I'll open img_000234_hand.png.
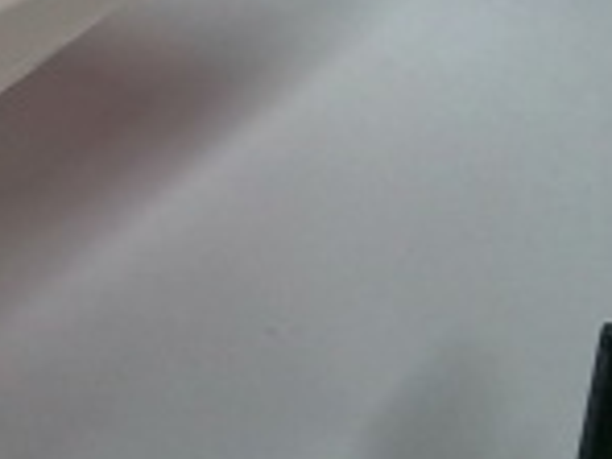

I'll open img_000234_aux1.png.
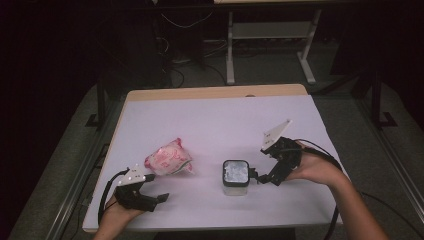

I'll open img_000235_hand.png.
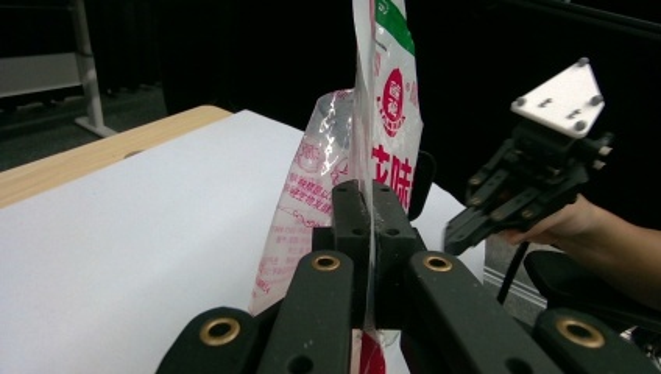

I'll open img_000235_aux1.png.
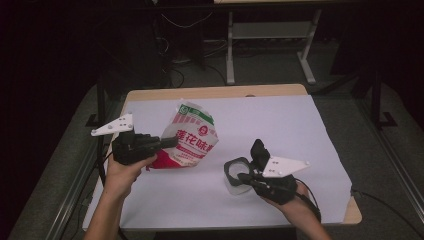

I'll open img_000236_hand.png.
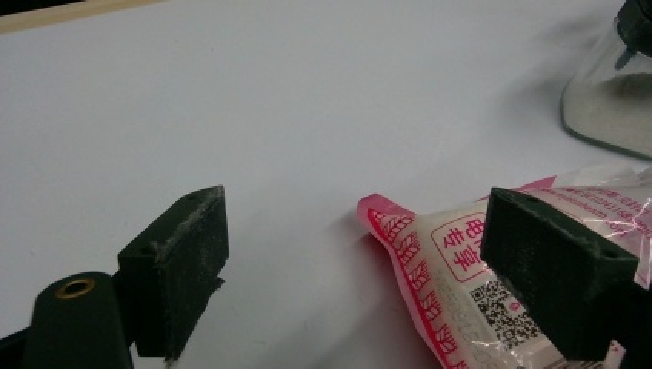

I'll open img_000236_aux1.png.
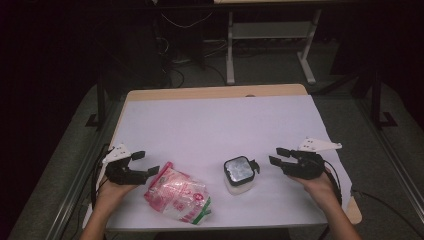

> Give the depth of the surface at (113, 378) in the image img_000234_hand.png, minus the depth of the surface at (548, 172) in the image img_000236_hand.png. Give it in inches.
-3.6 inches
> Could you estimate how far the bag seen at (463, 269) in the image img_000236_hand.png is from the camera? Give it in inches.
4.9 inches
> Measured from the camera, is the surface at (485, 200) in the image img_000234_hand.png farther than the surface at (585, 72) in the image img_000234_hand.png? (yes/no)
no
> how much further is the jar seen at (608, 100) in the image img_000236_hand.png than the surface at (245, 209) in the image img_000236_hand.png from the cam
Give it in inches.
1.7 inches
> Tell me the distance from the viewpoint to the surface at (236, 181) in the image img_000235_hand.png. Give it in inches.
19.4 inches
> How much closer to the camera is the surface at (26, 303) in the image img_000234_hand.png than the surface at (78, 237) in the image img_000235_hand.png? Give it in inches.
8.6 inches
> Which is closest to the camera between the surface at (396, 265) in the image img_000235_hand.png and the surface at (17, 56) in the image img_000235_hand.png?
the surface at (396, 265) in the image img_000235_hand.png
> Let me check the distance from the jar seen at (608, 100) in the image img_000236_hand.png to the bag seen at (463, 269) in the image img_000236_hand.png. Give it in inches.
7.8 inches
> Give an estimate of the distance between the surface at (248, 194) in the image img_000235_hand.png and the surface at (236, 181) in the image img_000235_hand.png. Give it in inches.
1.3 inches
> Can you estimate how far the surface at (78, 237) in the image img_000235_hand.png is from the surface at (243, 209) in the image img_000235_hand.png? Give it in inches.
7.1 inches
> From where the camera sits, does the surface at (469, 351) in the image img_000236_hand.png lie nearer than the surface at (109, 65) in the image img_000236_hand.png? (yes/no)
yes
